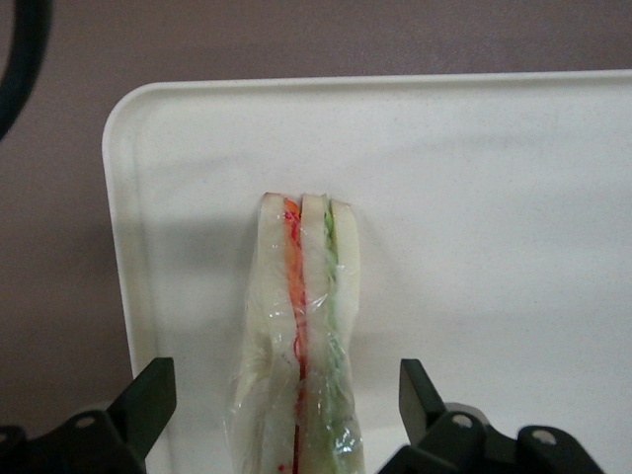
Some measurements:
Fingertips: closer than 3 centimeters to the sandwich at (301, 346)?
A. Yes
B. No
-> A. Yes
